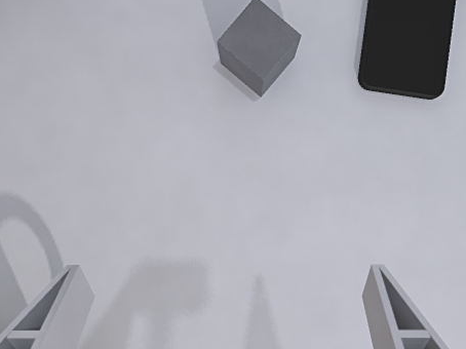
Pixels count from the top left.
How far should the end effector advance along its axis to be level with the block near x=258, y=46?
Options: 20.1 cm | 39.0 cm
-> 20.1 cm
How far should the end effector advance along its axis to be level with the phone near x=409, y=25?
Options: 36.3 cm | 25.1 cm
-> 25.1 cm
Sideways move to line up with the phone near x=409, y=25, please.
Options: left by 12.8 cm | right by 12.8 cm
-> right by 12.8 cm
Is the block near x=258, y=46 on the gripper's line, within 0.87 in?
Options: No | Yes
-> Yes
